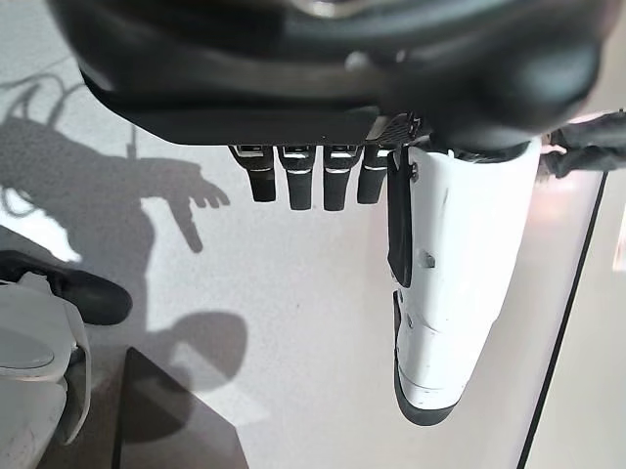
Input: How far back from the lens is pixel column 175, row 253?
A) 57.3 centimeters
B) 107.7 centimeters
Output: A) 57.3 centimeters
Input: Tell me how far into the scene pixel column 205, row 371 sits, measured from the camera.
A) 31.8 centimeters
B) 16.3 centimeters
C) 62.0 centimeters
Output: C) 62.0 centimeters
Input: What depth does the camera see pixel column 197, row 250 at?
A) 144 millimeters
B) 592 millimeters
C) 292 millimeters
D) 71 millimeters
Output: B) 592 millimeters
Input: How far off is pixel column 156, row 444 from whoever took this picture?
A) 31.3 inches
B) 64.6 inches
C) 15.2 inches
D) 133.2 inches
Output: C) 15.2 inches
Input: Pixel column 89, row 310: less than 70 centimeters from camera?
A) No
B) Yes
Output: B) Yes
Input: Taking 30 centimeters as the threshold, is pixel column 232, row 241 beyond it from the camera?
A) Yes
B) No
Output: A) Yes
